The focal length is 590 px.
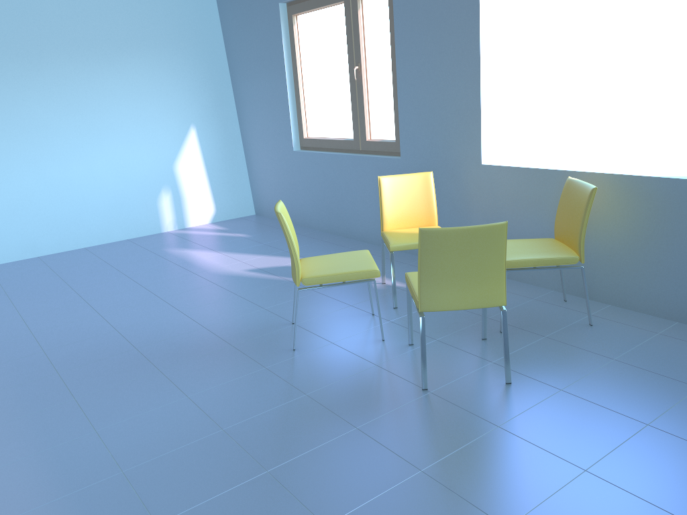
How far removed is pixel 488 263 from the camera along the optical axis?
2.37 metres

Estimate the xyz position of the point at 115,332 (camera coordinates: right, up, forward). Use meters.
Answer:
(-1.30, -0.43, 3.40)

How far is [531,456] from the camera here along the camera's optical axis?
201cm

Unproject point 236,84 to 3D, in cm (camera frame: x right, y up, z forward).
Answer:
(-109, 176, 608)

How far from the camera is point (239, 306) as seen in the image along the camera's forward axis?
3661mm

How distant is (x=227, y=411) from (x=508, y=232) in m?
2.09

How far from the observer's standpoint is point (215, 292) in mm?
3958

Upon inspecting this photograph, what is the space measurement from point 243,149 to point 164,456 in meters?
4.52

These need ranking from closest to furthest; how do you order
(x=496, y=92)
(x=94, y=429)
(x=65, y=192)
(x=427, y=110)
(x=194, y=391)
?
(x=94, y=429)
(x=194, y=391)
(x=496, y=92)
(x=427, y=110)
(x=65, y=192)

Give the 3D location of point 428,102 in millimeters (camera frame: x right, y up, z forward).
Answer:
(567, 1037, 3973)

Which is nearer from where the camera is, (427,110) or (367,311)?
(367,311)

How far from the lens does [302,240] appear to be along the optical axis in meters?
5.13

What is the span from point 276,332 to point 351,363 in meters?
0.59

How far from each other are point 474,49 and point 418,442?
245cm

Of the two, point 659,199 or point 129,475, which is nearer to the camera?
point 129,475

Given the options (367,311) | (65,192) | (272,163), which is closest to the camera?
(367,311)

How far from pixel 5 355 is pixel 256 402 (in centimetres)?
161

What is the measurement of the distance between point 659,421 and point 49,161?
5023 mm

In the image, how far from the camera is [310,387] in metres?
2.59

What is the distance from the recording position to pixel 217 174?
20.1 feet

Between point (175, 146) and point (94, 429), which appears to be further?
point (175, 146)

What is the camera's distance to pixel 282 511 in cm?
184

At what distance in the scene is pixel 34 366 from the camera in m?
3.03
